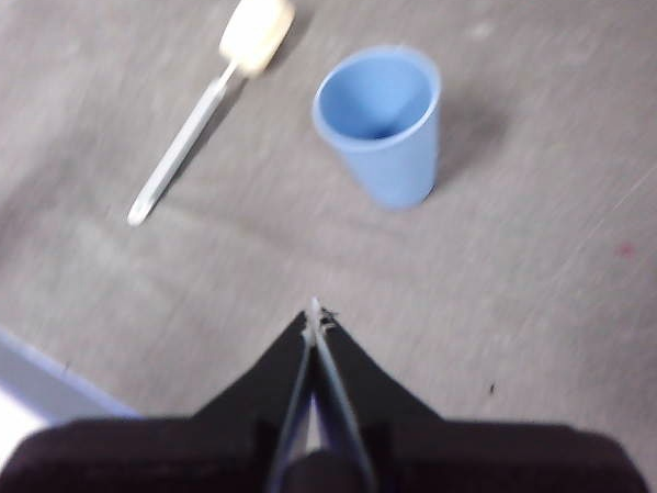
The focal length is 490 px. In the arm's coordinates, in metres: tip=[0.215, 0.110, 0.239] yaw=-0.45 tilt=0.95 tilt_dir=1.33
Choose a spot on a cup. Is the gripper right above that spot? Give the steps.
Cup: at (383, 125)
Spot straight below the gripper: (406, 448)
Offset right in the picture ≈ 0.008 m, after correcting for the viewing angle (in raw pixels, the point is left of the landing spot)
Offset up in the picture ≈ 0.235 m
Picture right, in the arm's axes = (cos(yaw), sin(yaw)) = (cos(-0.45), sin(-0.45)) = (0.900, -0.435)
Picture up, in the arm's axes = (-sin(yaw), cos(yaw)) = (0.435, 0.900)
Move = offset right · picture right + offset up · picture up = 0.008 · (0.900, -0.435) + 0.235 · (0.435, 0.900) = (0.109, 0.208) m
Goal = tip + move = (0.215, 0.110) + (0.109, 0.208) = (0.324, 0.318) m
Length of the move = √(0.109² + 0.208²) = 0.235 m
Lined up (within 0.02 m)? 0.235 ≥ 0.02, so no
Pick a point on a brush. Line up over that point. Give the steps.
Brush: at (208, 98)
Spot straight below the gripper: (406, 448)
Offset right in the picture ≈ -0.169 m
Offset up in the picture ≈ 0.332 m
Picture right, in the arm's axes = (cos(yaw), sin(yaw)) = (cos(-0.45), sin(-0.45)) = (0.900, -0.435)
Picture up, in the arm's axes = (-sin(yaw), cos(yaw)) = (0.435, 0.900)
Move = offset right · picture right + offset up · picture up = -0.169 · (0.900, -0.435) + 0.332 · (0.435, 0.900) = (-0.008, 0.372) m
Goal = tip + move = (0.215, 0.110) + (-0.008, 0.372) = (0.207, 0.482) m
Length of the move = √((-0.008)² + 0.372²) = 0.372 m
Lined up to begin with (within 0.02 m)? 0.372 ≥ 0.02, so no
